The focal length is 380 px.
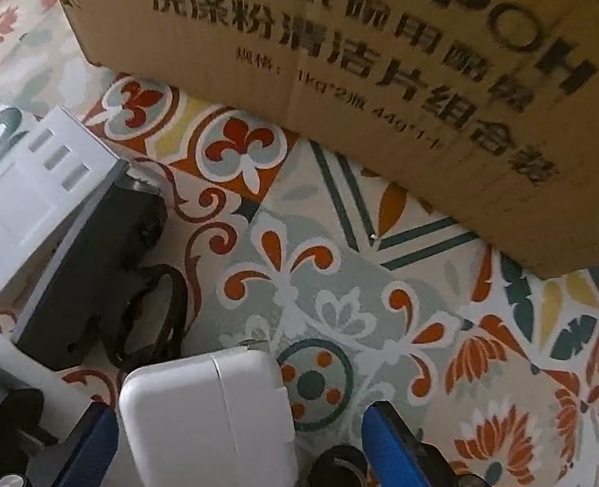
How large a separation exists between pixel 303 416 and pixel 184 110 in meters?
0.131

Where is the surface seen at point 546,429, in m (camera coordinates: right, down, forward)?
(0.118, 0.076, 0.130)

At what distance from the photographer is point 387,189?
0.494 feet

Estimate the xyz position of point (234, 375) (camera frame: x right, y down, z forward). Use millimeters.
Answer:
(-16, 33, 90)

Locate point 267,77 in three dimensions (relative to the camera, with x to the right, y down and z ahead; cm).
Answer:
(-0.9, -5.8, 12.2)

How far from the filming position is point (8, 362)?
0.109m

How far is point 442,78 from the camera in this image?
0.090 m

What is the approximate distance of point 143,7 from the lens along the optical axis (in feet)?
0.342

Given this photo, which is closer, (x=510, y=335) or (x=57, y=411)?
(x=57, y=411)

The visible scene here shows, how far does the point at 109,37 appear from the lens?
0.125m

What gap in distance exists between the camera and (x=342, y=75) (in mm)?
107

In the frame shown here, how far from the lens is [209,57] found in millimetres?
122

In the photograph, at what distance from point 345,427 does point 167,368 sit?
6.9cm

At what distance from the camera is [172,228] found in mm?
134

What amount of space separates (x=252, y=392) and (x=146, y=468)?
0.035 meters

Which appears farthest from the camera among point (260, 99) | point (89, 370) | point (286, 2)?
point (260, 99)

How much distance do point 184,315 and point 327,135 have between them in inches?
3.29

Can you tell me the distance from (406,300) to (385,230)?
0.028 m

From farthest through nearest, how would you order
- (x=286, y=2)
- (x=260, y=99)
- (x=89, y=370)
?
(x=260, y=99), (x=89, y=370), (x=286, y=2)

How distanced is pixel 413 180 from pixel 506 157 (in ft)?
0.138

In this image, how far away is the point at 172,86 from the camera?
0.154 metres

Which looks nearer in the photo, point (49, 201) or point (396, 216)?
point (49, 201)

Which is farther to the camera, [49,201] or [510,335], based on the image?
[510,335]
